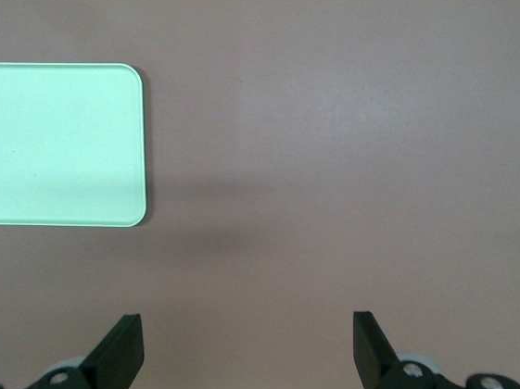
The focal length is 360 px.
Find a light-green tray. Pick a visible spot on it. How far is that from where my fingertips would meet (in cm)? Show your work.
Where the fingertips would meet: pixel (248, 318), depth ≈ 16.4 cm
Light-green tray: pixel (58, 128), depth ≈ 58.8 cm
Forward = object depth − fingertip depth = 58.8 − 16.4 = 42.4 cm
Right of the fingertips ≈ -34.1 cm
Down from the fingertips ≈ -15.8 cm
Straight-line distance = √(forward² + right² + down²) = √(42.4² + (-34.1)² + (-15.8)²) = 56.7 cm
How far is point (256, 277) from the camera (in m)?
0.617
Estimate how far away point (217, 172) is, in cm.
59.4
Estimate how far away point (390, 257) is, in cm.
60.5
